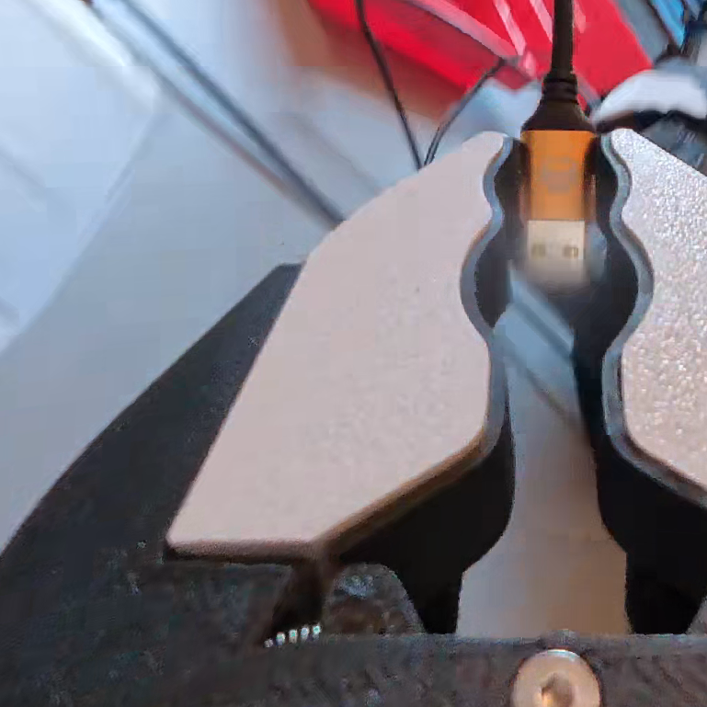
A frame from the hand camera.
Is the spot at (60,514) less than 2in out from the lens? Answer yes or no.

no

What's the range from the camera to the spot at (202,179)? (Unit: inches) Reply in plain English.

11.6in, roughly.

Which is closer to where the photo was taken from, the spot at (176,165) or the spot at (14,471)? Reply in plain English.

The closer one is the spot at (14,471).

